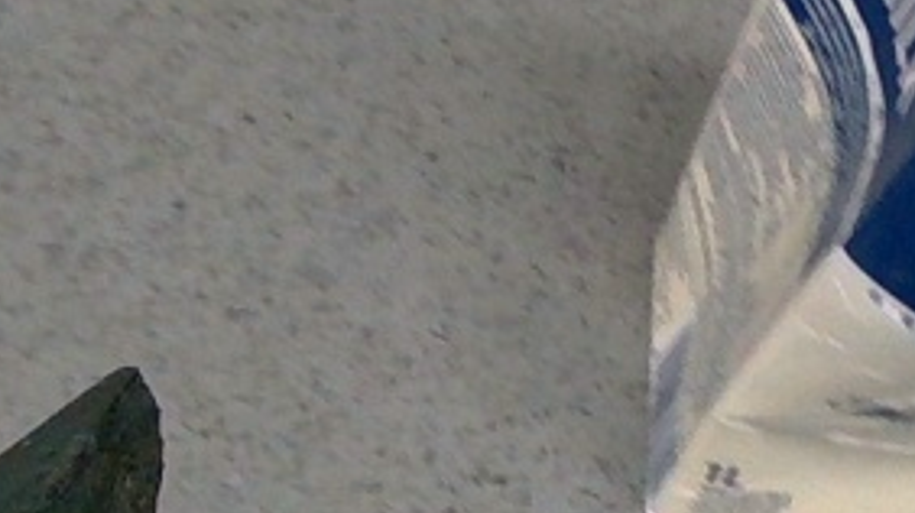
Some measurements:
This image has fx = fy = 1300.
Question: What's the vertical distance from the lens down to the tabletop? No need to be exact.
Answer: 25 centimeters

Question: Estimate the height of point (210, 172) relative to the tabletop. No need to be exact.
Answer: 0 centimeters

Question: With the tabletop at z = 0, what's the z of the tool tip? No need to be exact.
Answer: 16 centimeters

